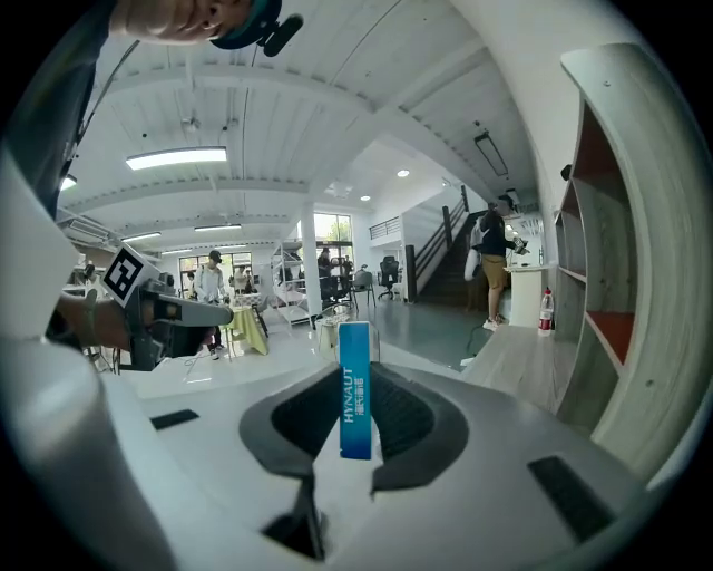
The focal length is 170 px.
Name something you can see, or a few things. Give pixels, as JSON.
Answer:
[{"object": "box", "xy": [357, 389]}]

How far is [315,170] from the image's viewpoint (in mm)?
2444

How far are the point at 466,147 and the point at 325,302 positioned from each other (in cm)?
384.7

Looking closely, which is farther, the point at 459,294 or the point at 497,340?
the point at 459,294

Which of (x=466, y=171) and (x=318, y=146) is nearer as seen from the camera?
(x=318, y=146)

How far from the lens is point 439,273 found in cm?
379.7

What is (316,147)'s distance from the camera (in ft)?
6.261

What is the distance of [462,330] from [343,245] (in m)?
4.864

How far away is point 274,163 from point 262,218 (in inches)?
82.97

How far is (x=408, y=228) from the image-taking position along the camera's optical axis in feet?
11.639

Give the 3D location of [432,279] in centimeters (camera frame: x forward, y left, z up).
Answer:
(377.7, -183.0, 7.7)

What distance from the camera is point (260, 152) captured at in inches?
68.61

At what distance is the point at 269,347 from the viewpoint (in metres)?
2.414

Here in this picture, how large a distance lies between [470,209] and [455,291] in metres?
4.259

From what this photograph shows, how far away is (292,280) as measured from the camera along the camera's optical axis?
11.167 feet

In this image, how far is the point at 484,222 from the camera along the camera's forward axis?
1.621m

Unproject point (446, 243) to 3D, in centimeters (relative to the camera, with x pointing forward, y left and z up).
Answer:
(438.0, -257.7, 111.3)

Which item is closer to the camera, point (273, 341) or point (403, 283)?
point (273, 341)
